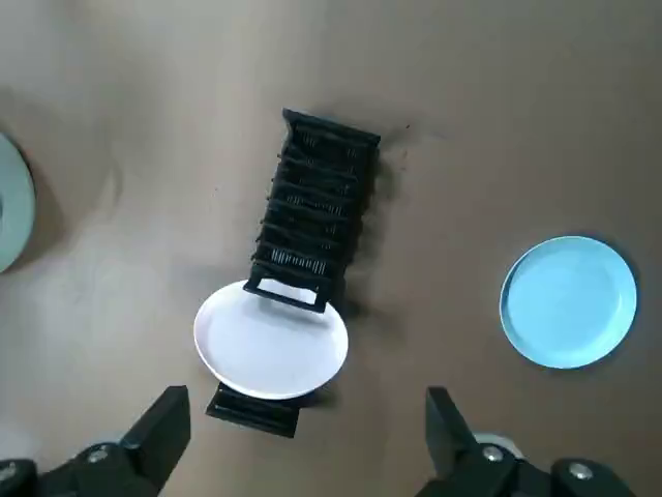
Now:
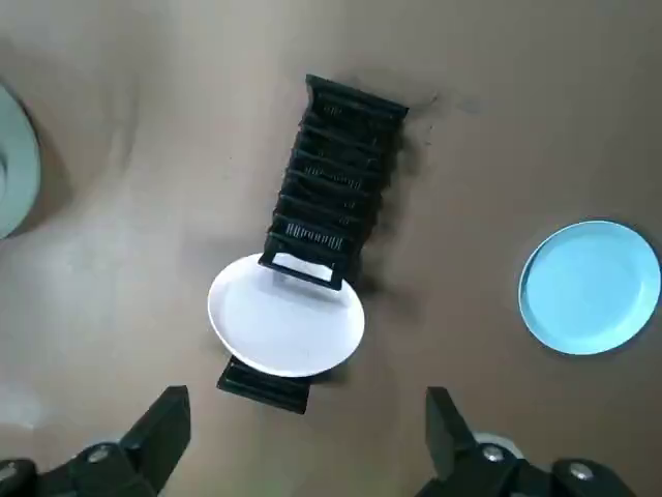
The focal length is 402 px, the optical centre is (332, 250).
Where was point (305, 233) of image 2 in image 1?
[289, 259]
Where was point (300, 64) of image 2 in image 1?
[277, 99]
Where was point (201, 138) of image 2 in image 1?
[187, 172]
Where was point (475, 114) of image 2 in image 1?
[446, 140]
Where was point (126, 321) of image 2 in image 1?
[118, 351]
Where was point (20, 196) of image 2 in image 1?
[14, 233]
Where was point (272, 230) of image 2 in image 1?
[256, 257]
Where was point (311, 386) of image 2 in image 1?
[301, 410]
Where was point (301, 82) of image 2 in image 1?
[279, 116]
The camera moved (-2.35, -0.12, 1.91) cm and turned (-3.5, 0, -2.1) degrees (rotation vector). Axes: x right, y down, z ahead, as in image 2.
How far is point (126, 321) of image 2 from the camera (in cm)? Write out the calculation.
In image 1: (118, 351)
Lens distortion: small
With the camera's turn undone = (118, 351) rotated by (3.5, 0, 2.1) degrees = (118, 318)
Disparity in x = 118 − 126 = -8 px, too small to triangulate
Depth by eye ≈ 58.2 cm
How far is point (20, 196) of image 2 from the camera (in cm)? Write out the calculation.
In image 1: (14, 233)
Lens distortion: small
With the camera's turn undone = (14, 233) rotated by (3.5, 0, 2.1) degrees = (14, 197)
Disparity in x = 14 − 20 = -6 px, too small to triangulate
Depth by eye ≈ 50.2 cm
